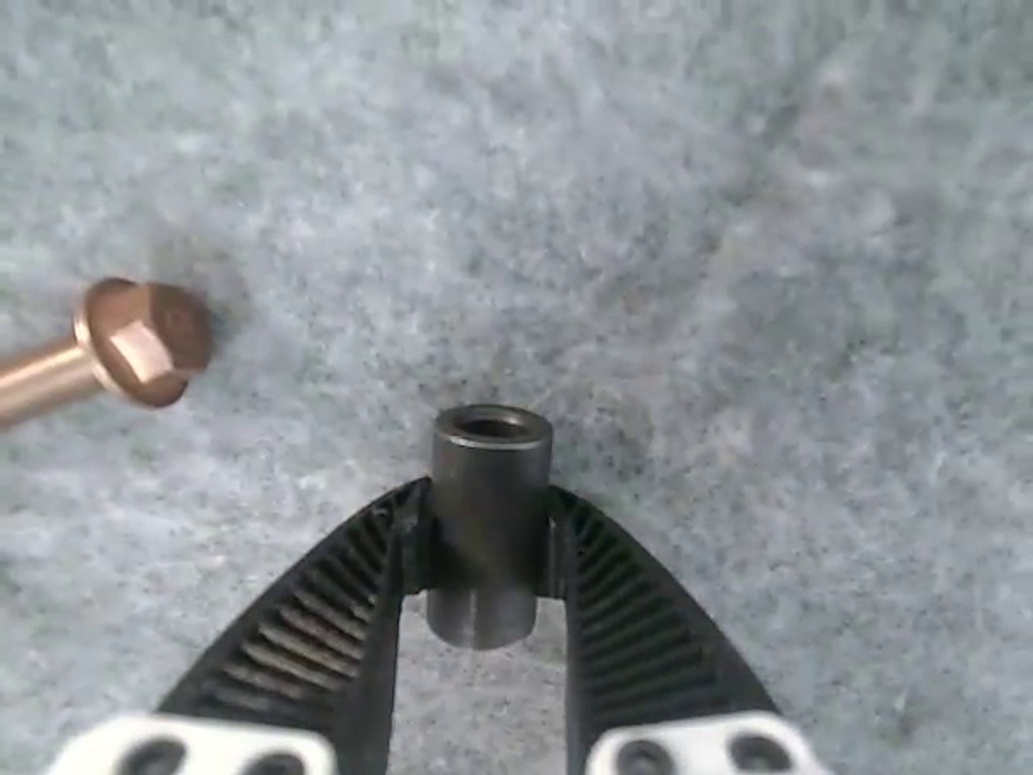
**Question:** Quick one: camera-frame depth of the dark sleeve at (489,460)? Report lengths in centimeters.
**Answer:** 10.6 centimeters

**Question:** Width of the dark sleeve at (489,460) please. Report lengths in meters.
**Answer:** 0.018 meters

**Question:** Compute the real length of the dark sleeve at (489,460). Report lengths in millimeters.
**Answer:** 39 millimeters

